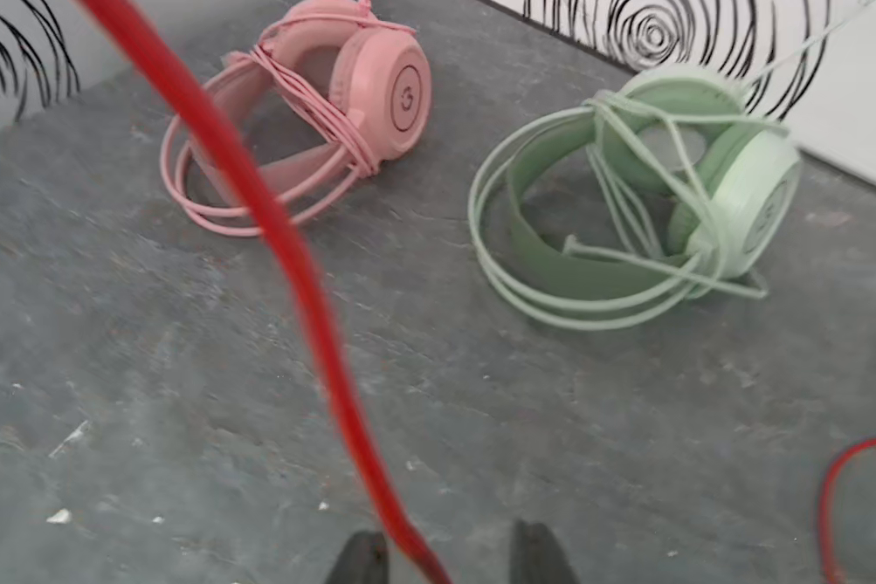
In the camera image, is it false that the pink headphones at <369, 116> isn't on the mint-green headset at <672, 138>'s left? Yes.
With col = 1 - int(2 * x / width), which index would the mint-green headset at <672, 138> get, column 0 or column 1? Column 0.
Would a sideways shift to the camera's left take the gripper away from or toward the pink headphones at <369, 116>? Toward.
